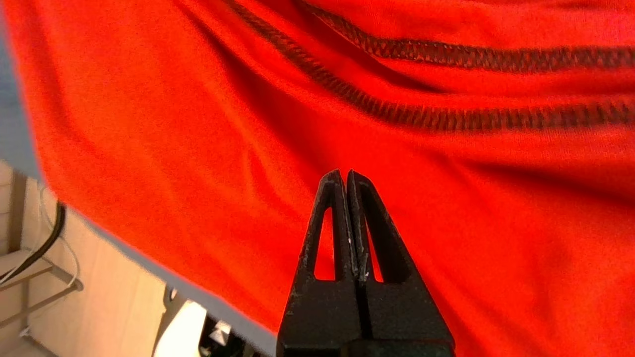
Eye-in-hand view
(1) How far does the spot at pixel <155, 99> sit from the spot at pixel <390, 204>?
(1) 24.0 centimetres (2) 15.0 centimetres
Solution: 2
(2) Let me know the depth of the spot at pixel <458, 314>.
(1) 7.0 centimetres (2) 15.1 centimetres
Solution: 2
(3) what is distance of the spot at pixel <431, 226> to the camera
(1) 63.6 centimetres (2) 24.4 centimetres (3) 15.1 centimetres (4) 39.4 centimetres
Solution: 3
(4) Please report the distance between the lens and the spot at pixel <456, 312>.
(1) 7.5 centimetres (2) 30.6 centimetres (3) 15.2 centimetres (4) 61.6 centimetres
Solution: 3
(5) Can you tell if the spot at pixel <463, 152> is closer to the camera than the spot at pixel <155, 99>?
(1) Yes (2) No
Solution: 1
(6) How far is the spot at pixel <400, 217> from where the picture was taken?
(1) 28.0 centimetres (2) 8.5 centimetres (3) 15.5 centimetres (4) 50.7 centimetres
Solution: 3
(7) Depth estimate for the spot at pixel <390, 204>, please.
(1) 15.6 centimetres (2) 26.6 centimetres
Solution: 1
